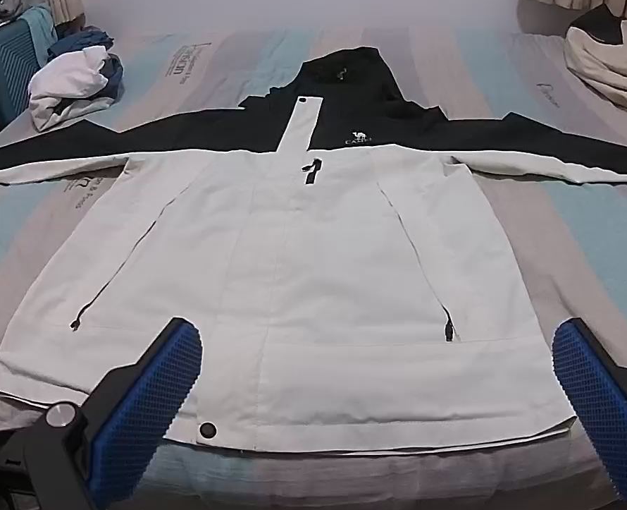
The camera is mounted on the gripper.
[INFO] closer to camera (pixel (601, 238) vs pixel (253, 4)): Pixel (601, 238)
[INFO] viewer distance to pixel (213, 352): 398 millimetres
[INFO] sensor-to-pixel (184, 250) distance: 514 millimetres
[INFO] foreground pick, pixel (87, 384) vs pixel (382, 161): Pixel (87, 384)
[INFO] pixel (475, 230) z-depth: 513 millimetres
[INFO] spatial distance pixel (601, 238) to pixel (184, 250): 538 millimetres
